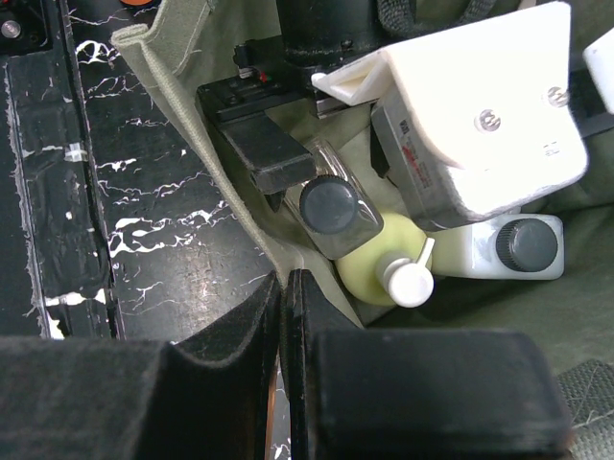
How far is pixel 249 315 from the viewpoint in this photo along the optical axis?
93 mm

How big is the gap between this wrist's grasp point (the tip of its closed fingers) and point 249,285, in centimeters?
26.6

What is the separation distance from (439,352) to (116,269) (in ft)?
1.40

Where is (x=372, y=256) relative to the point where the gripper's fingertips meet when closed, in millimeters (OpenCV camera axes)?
(57, 1, 136)

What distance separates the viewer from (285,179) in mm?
135

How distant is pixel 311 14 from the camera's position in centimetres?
13.9

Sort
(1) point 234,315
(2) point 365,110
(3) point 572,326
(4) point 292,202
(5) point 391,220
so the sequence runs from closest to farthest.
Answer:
(1) point 234,315 < (3) point 572,326 < (4) point 292,202 < (5) point 391,220 < (2) point 365,110

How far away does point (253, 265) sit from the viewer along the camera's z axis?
408mm

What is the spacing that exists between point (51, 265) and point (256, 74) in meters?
0.35

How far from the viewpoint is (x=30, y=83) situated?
41.2 cm

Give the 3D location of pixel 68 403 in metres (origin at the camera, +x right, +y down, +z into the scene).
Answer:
(-0.019, 0.013, 0.029)

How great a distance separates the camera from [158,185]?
409 millimetres

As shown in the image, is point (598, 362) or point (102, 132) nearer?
point (598, 362)

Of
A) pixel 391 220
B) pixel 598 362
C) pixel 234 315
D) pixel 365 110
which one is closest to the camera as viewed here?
pixel 234 315

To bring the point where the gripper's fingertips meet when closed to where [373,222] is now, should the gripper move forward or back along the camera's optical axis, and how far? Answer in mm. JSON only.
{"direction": "forward", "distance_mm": 90}

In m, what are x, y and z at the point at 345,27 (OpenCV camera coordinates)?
(0.014, -0.076, 0.137)

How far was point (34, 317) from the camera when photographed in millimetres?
391

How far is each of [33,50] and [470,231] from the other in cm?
48.9

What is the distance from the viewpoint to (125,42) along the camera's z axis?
0.442 ft

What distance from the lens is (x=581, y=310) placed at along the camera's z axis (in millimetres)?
204

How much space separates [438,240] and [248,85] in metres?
0.18

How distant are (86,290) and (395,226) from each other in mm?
329

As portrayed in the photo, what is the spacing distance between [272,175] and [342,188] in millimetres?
96

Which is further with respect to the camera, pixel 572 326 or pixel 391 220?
pixel 391 220

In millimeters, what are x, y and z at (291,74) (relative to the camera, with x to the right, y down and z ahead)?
(-7, -64, 150)

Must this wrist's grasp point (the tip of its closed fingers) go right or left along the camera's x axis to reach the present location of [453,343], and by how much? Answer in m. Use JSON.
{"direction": "right", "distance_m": 0.021}
